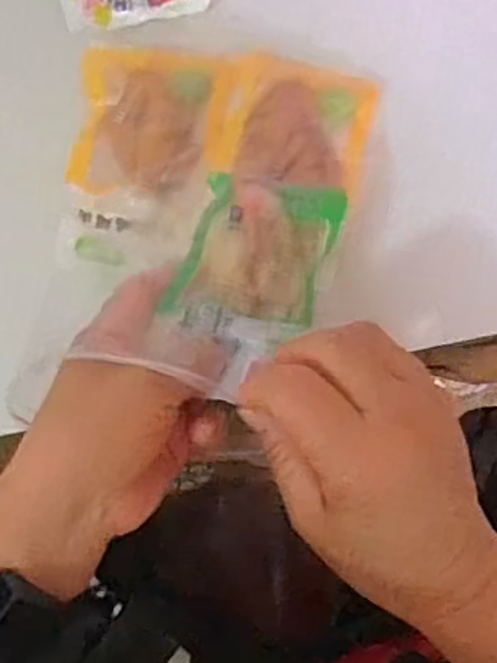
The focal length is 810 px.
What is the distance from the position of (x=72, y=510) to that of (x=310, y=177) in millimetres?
215

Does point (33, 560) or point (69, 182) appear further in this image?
point (69, 182)

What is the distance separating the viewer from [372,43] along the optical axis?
1.629 feet

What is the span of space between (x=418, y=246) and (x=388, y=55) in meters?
0.12

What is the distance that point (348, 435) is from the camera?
0.948ft

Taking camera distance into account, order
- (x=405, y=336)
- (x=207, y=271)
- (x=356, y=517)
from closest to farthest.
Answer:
(x=356, y=517), (x=207, y=271), (x=405, y=336)

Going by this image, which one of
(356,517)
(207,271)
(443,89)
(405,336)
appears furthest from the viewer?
(443,89)

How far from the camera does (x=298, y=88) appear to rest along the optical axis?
469mm

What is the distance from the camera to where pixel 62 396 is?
1.038 ft

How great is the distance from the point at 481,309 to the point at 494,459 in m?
0.17

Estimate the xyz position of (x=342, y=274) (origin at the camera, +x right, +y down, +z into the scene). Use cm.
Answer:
(4.9, -2.8, 43.2)

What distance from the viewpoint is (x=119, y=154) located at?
44.8 cm

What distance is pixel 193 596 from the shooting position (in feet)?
1.92

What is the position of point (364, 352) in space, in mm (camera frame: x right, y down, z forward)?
(43, 9, 309)

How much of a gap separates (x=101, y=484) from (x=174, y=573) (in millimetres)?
301

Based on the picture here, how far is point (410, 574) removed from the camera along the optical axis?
0.962 ft

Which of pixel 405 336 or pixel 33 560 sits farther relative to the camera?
pixel 405 336

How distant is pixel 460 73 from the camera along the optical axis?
487 millimetres

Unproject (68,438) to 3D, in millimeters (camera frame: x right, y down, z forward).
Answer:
(-70, 42, 311)

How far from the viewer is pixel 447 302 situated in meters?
0.43

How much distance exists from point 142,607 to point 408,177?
13.85 inches

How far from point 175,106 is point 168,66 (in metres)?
0.03

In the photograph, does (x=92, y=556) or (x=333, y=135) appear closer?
(x=92, y=556)
